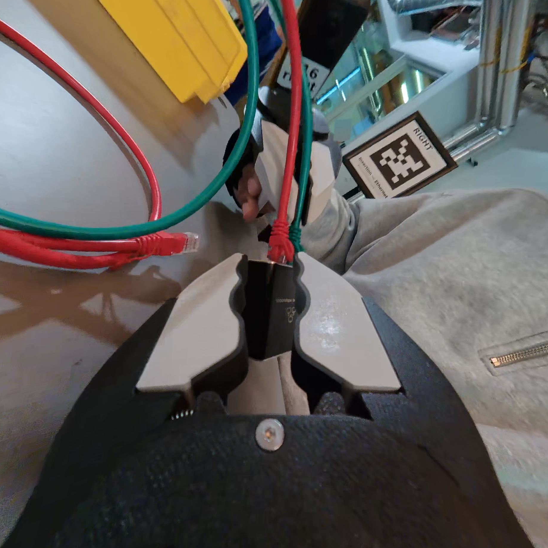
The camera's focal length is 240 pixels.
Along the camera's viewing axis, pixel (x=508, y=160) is 240 cm out.
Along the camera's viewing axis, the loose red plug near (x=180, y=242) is 14 cm out.
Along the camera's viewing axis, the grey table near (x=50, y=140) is 13 cm out.
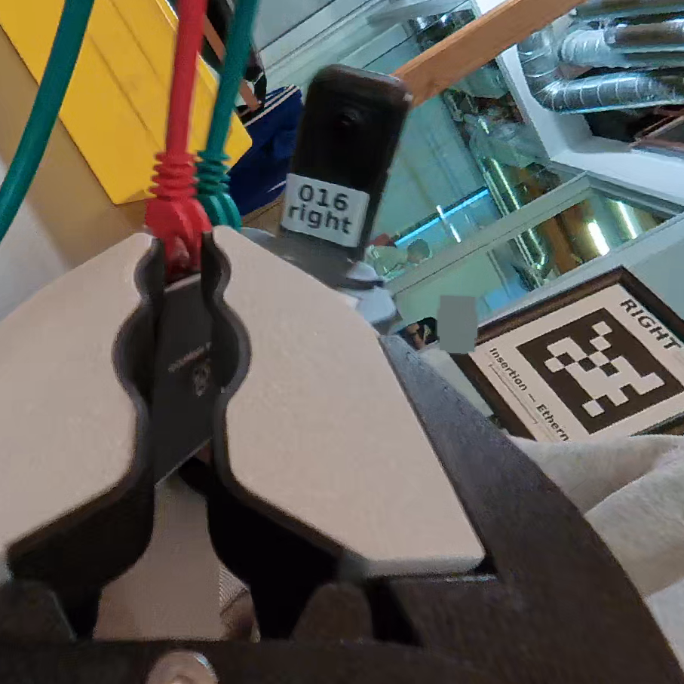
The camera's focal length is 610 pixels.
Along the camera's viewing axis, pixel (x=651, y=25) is 297 cm out.
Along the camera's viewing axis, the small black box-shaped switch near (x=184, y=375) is 14 cm out.
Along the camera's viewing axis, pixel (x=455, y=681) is 6 cm out.
